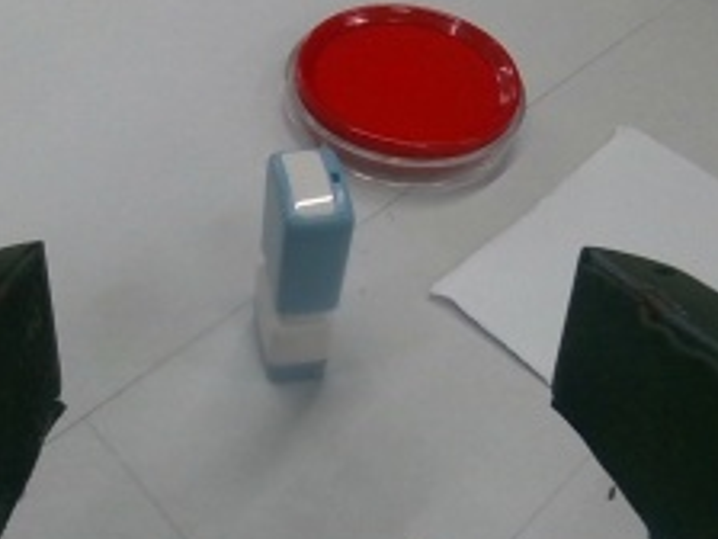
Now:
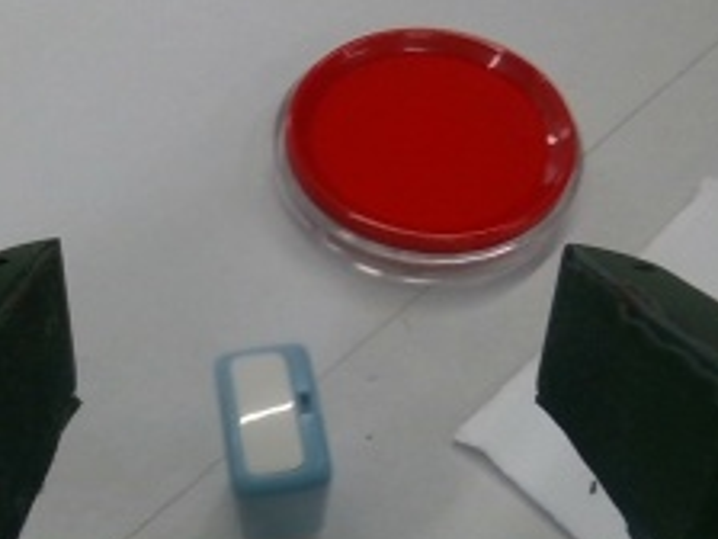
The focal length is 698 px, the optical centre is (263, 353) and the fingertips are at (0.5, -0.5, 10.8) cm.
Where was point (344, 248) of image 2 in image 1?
[343, 158]
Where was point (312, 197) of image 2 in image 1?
[318, 117]
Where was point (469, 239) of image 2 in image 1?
[441, 147]
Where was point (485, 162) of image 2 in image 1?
[451, 98]
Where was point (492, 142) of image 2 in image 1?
[455, 85]
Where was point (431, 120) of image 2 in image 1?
[408, 68]
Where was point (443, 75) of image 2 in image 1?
[417, 38]
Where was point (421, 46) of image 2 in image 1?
[399, 17]
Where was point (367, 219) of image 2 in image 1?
[362, 132]
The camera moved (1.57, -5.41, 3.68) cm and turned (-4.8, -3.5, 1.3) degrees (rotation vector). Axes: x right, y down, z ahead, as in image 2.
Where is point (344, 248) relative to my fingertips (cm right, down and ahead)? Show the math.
Same point in image 1: (343, 158)
Lens distortion: small
Without the rotation = (343, 158) rotated by (4.8, 3.5, -1.3) degrees = (384, 89)
Disparity in y = 89 - 248 = -159 px
Pixels from centre = 89 - 353 = -264 px
Depth = (focal length * move down - pixels from centre * move ahead) / disparity = (698 * (-5.41) - (-264) * 3.68) / (-159) = (-3776.18 - (-971.52)) / (-159) = -2804.66 / (-159) = 17.6 cm
Right of the camera = (x - centre x) * depth / focal length = (344 - 263) * 17.6 / 698 = 2.0 cm
Down from the camera = (y - centre y) * depth / focal length = (248 - 353) * 17.6 / 698 = -2.6 cm
Offset = (right, down, depth) - fingertips = (2.0, -2.6, 17.6) - (0.5, -0.5, 10.8) = (1.5, -2.1, 6.8) cm
Between the fingers? no
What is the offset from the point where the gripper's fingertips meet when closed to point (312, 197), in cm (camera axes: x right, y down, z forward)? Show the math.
Same point in image 1: (318, 117)
Lens distortion: small
Without the rotation = (318, 117) rotated by (4.8, 3.5, -1.3) degrees = (357, 46)
Disparity in y = 46 - 197 = -151 px
Pixels from centre = 46 - 353 = -307 px
Depth = (focal length * move down - pixels from centre * move ahead) / disparity = (698 * (-5.41) - (-307) * 3.68) / (-151) = (-3776.18 - (-1129.76)) / (-151) = -2646.42 / (-151) = 17.5 cm
Right of the camera = (x - centre x) * depth / focal length = (312 - 263) * 17.5 / 698 = 1.2 cm
Down from the camera = (y - centre y) * depth / focal length = (197 - 353) * 17.5 / 698 = -3.9 cm
Offset = (right, down, depth) - fingertips = (1.2, -3.9, 17.5) - (0.5, -0.5, 10.8) = (0.7, -3.4, 6.7) cm
Between the fingers? no
